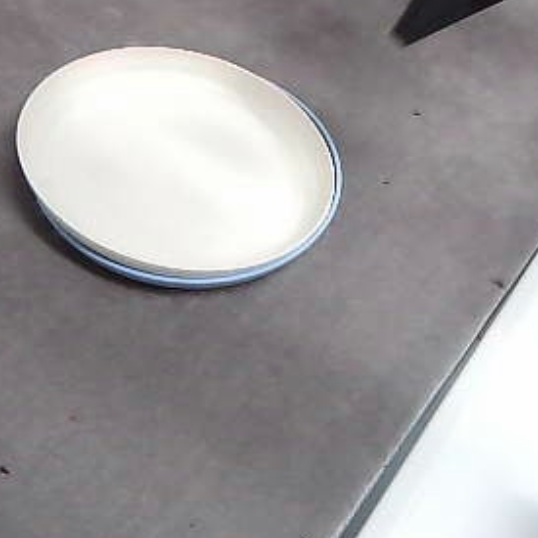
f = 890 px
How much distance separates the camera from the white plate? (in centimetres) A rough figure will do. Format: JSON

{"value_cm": 60}

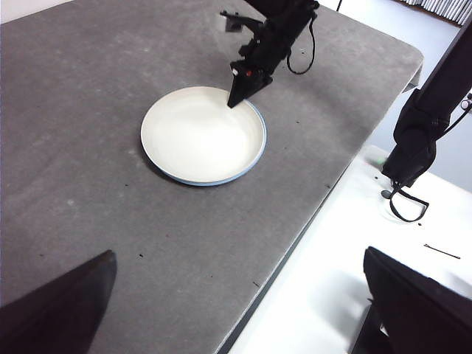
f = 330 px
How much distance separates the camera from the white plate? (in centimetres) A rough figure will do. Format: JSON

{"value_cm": 60}

